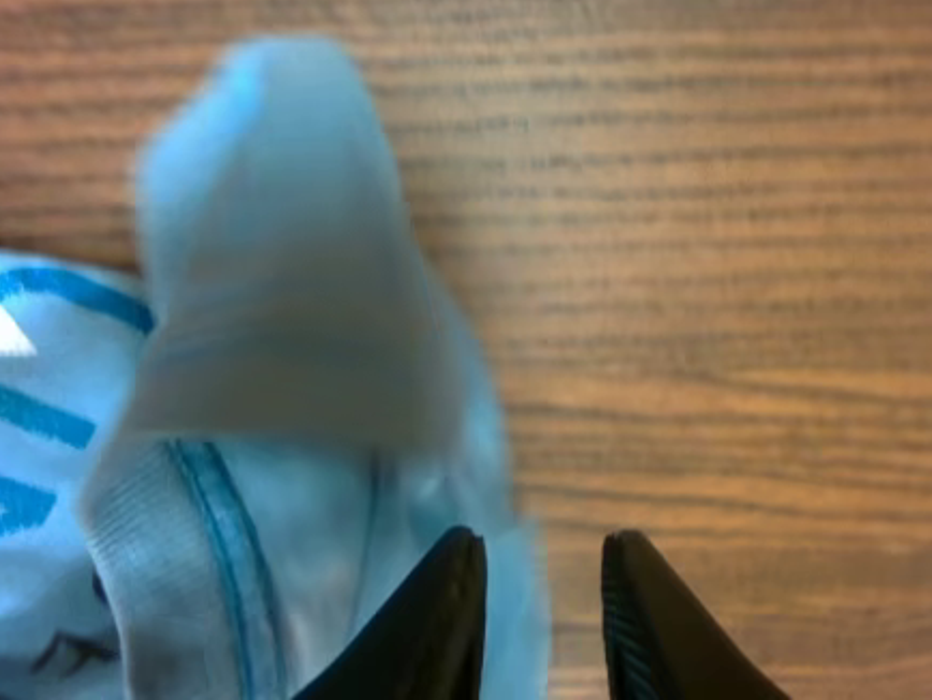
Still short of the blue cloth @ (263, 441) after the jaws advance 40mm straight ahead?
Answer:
Yep.
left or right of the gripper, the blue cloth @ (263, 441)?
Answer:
left
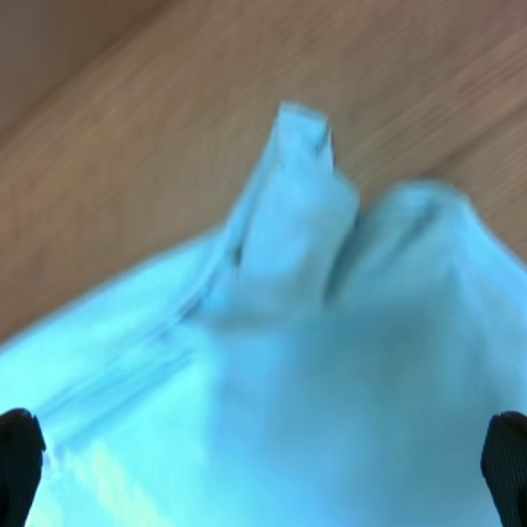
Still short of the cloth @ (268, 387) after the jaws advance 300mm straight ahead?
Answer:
Nope.
